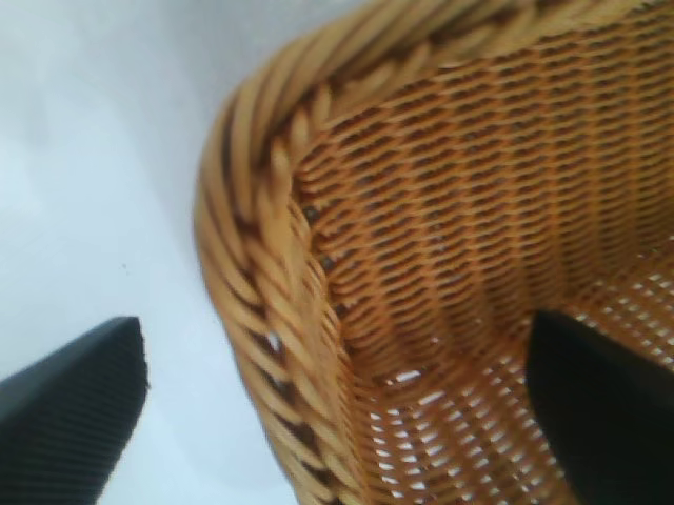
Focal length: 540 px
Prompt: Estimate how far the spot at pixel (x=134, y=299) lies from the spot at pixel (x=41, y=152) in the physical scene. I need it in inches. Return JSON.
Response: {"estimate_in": 2}

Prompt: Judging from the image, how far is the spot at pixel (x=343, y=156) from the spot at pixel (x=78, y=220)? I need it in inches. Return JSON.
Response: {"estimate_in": 4}

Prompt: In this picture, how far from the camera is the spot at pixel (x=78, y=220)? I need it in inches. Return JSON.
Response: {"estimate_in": 7}

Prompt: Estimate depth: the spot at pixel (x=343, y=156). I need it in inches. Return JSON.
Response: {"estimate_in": 8}

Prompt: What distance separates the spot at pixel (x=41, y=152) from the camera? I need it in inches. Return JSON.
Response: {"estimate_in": 6}

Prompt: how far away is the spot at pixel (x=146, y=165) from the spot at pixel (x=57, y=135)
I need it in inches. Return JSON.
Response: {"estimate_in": 1}

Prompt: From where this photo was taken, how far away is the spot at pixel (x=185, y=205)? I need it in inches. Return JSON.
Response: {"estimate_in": 7}

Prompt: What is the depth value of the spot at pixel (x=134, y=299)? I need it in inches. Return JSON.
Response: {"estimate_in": 8}

